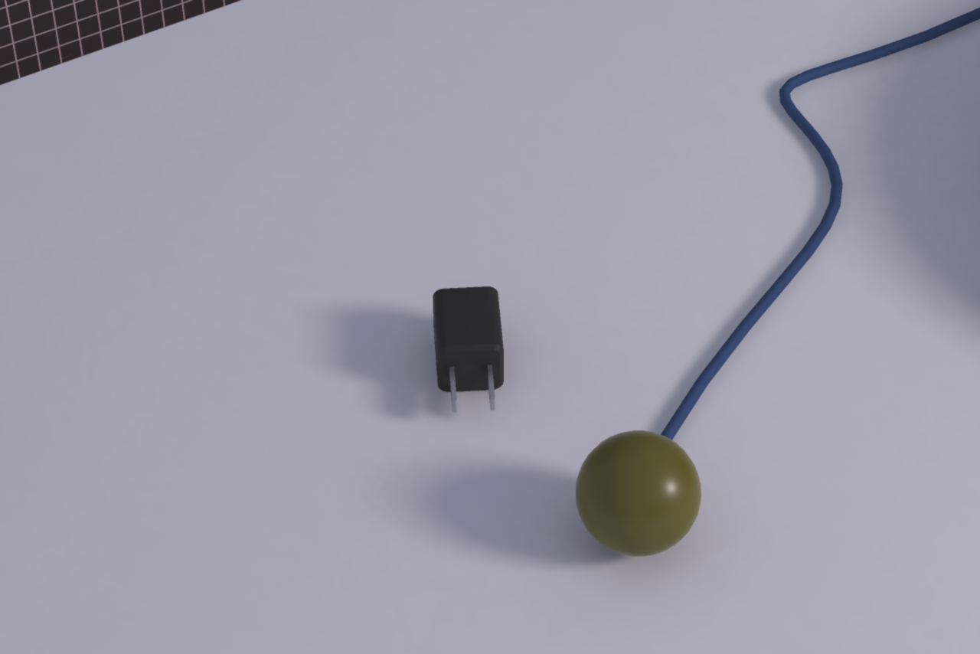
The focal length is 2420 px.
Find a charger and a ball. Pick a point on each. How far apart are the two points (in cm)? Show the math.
Charger: pixel (468, 341), depth ≈ 80.7 cm
Ball: pixel (638, 493), depth ≈ 74.4 cm
Gap in the image plane ≈ 7.1 cm
Depth gap = 80.7 - 74.4 = 6.3 cm
Distance = √(gap in the image plane² + depth gap²) = √(7.1² + 6.3²) = 9.5 cm
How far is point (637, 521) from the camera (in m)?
0.746
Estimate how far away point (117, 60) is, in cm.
94.4
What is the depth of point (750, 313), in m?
0.841
